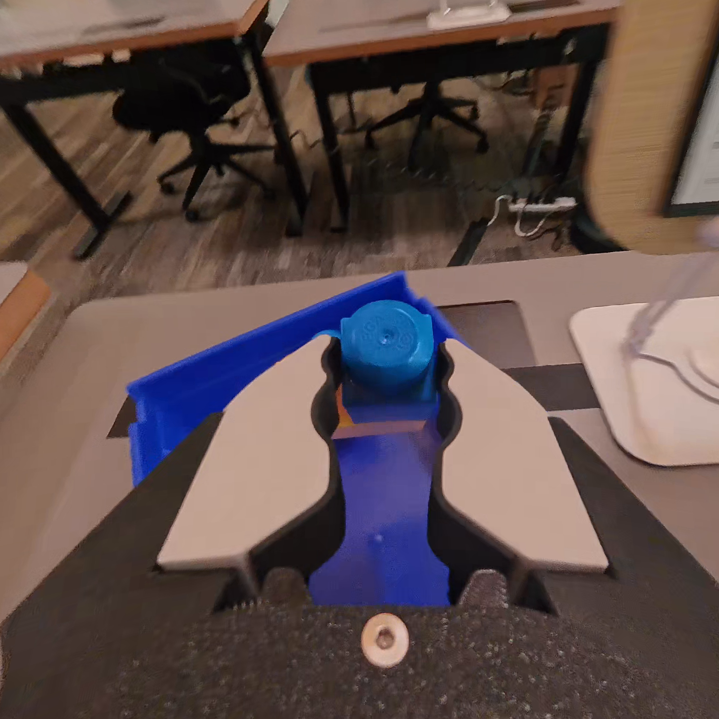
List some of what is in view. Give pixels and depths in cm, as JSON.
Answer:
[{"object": "blue one-stud block", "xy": [387, 359], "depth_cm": 10.8}]

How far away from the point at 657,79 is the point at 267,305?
1.261 ft

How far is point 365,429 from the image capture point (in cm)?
16.3

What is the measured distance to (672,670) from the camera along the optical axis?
46 mm

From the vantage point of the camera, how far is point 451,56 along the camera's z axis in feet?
4.077

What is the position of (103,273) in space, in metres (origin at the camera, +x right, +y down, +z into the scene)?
(-1.134, -0.381, 1.874)

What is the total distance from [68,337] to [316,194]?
173.2 centimetres

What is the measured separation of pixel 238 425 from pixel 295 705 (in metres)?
0.056

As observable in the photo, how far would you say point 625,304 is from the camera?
36.8cm

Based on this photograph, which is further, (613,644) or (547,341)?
(547,341)

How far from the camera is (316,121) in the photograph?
2.581 m

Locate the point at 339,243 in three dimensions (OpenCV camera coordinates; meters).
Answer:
(-0.073, -0.503, 1.728)

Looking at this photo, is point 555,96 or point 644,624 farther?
point 555,96

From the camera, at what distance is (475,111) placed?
2200 millimetres

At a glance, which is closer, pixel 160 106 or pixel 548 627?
pixel 548 627

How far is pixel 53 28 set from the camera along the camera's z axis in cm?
142.5

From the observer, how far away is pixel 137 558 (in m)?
0.063

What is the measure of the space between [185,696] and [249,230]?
2022 millimetres
